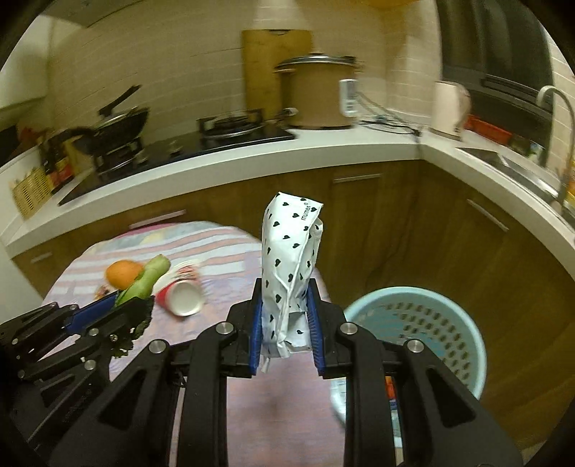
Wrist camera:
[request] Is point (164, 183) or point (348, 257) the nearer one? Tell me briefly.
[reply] Point (164, 183), I think.
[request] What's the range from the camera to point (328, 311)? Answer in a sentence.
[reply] That's 90 mm.
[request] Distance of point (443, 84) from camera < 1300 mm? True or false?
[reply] True
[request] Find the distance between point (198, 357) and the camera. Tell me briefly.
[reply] Looks like 61 mm.
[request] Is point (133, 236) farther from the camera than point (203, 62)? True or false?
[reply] False
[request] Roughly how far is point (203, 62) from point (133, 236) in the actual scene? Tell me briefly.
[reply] Roughly 779 mm.
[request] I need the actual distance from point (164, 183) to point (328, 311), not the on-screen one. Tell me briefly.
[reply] Roughly 432 mm.
